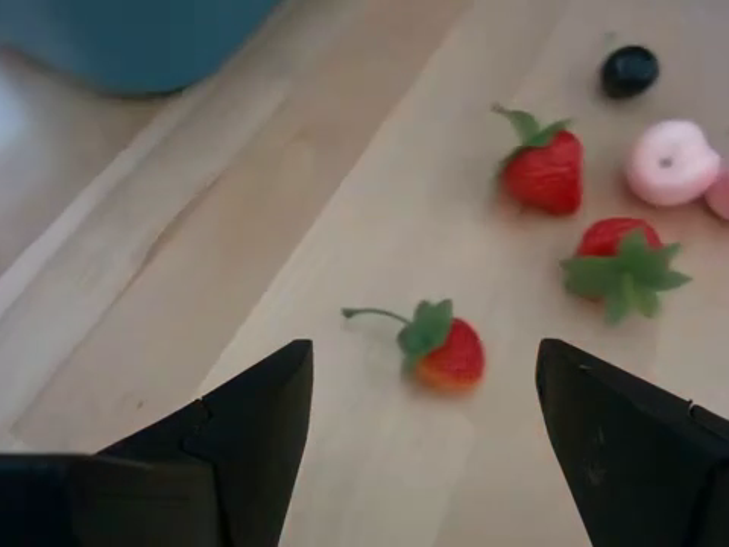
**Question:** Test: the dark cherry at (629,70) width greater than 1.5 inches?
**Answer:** no

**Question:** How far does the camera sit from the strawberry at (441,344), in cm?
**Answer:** approx. 16.7 centimetres

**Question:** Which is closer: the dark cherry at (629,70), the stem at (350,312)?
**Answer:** the stem

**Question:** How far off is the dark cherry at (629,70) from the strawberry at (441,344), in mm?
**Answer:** approx. 162 millimetres

